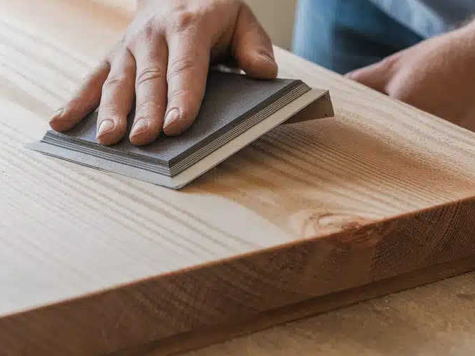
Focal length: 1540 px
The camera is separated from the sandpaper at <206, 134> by eighty-five centimetres.
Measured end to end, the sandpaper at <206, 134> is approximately seventeen centimetres.
